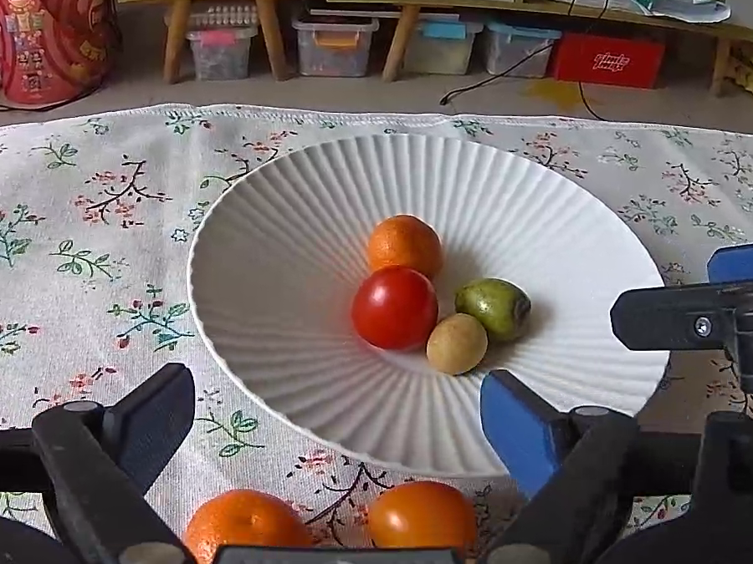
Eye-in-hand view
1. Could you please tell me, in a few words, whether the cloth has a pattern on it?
Yes, a floral pattern.
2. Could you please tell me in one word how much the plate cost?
Unknown
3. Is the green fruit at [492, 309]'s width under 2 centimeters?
No
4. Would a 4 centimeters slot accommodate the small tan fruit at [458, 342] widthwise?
Yes
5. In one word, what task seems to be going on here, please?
Sorting
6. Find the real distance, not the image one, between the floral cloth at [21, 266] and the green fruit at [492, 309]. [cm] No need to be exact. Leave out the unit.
23
